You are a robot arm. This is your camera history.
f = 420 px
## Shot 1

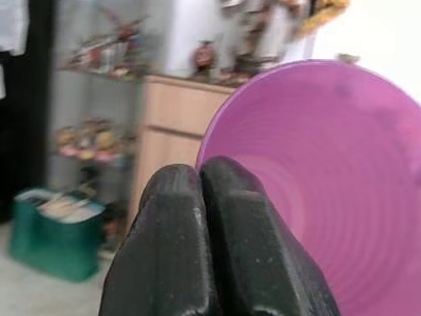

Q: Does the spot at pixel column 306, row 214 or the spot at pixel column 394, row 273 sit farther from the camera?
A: The spot at pixel column 306, row 214.
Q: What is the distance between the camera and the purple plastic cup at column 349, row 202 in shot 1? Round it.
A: 0.15m.
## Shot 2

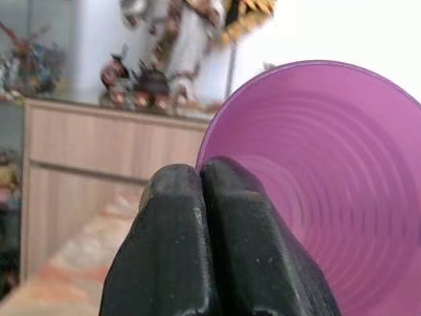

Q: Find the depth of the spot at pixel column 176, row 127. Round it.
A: 1.00m.
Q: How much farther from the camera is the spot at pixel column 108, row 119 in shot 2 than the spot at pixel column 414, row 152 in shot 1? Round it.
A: 0.88m.
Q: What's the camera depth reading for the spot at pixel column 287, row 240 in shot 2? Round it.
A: 0.07m.
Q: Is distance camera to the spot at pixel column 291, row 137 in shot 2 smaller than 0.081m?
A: No.
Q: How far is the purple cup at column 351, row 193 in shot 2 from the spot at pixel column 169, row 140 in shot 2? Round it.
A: 0.87m.
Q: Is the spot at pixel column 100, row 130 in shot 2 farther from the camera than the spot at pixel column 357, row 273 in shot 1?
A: Yes.
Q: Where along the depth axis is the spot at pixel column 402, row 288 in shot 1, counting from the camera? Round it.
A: 0.13m.
